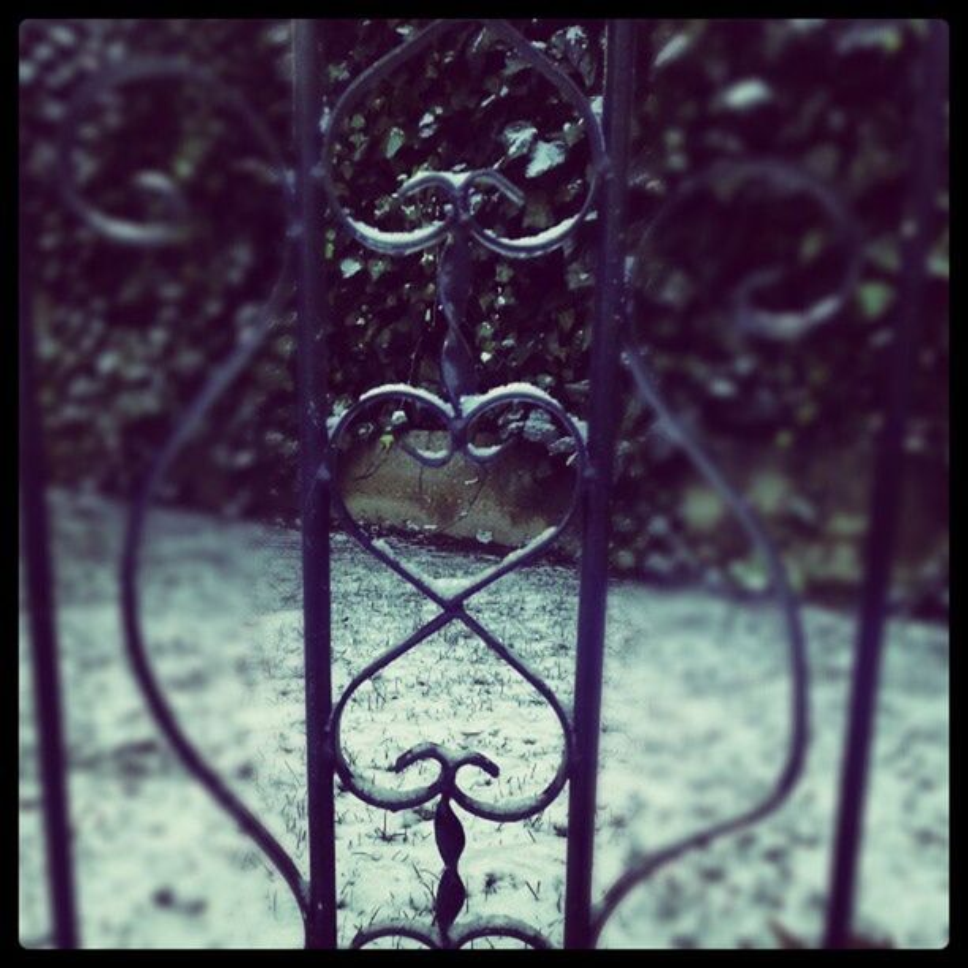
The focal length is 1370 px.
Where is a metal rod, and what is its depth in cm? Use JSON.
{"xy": [597, 494], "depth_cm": 74.9}
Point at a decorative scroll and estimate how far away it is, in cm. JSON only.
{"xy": [459, 438], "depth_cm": 76.7}
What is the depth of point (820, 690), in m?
0.611
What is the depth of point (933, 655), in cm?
65.9
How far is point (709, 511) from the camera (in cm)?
62.0
